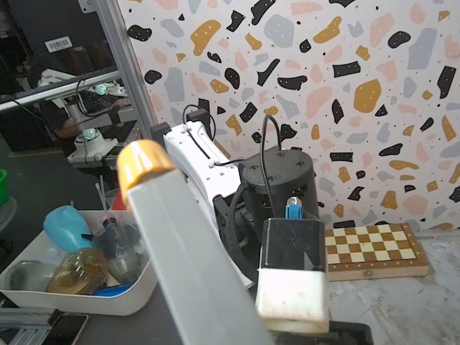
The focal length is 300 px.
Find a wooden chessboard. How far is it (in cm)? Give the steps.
Location: (367, 251)
Edges: (375, 225), (378, 277)
Span in pixels = sqrt((378 - 375)^2 + (277 - 225)^2) = 52 px
Real span: about 12.1 cm
Depth = focal length * real span / span in pixels = 300 * 12.1 / 52 = 69.8 cm
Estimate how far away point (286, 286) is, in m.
0.146
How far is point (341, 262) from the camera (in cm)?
64.8
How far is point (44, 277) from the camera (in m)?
0.701
